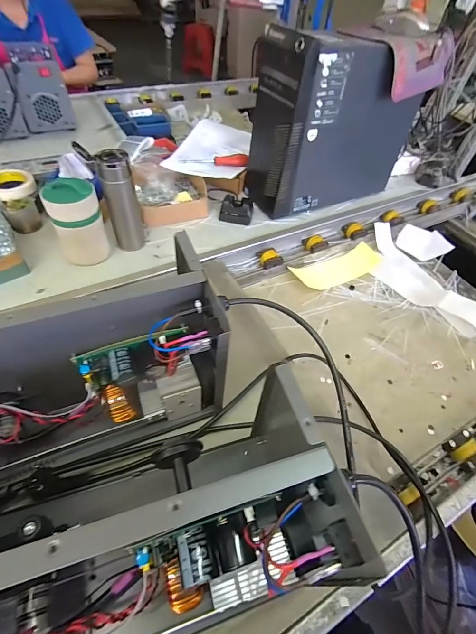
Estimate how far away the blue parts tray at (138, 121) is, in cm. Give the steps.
Edges: (106, 108), (170, 122)
Actual span ≈ 27.4 cm
Span in the image = √((170 - 106)² + (122 - 108)²) = 66 px
Focal length ≈ 320 px
Depth = focal length · actual span / span in the image = 320 · 27.4 / 66 = 132.8 cm
